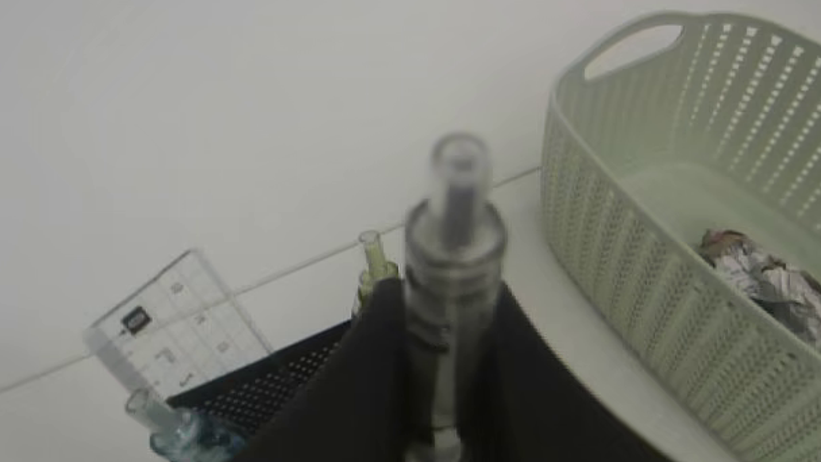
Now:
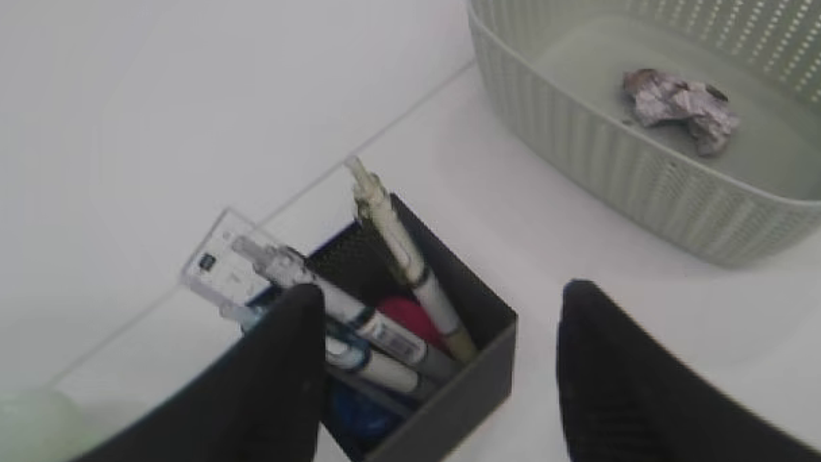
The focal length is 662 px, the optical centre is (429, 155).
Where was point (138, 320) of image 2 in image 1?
[39, 378]
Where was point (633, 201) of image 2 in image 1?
[707, 392]
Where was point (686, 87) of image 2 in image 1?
[783, 265]
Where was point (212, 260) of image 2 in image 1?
[145, 319]
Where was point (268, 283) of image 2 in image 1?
[216, 375]
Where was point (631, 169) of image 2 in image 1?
[721, 348]
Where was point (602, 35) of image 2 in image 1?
[679, 183]
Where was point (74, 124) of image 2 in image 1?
[58, 127]
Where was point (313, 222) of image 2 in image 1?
[294, 310]
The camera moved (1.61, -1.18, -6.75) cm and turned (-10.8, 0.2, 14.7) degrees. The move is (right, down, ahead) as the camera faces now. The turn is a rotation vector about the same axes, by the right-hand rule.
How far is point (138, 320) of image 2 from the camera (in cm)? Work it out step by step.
In image 1: (39, 378)
Lens distortion: small
With the camera's turn undone = (39, 378) rotated by (10.8, -0.2, -14.7) degrees = (108, 333)
Shift in x = 108 - 138 = -30 px
Pixels from centre = 108 - 429 = -321 px
Depth = (focal length · move right - pixels from centre · move ahead) / shift = (662 · 1.61 - (-321) · (-6.75)) / (-30) = (1065.82 - 2166.75) / (-30) = -1100.93 / (-30) = 36.7 cm
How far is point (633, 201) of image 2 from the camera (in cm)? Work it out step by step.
In image 1: (707, 392)
Lens distortion: small
With the camera's turn undone = (707, 392) rotated by (10.8, -0.2, -14.7) degrees = (727, 186)
Shift in x = 727 - 633 = 94 px
Pixels from centre = 727 - 429 = 298 px
Depth = (focal length · move right - pixels from centre · move ahead) / shift = (662 · 1.61 - 298 · (-6.75)) / 94 = (1065.82 - (-2011.5)) / 94 = 3077.32 / 94 = 32.7 cm
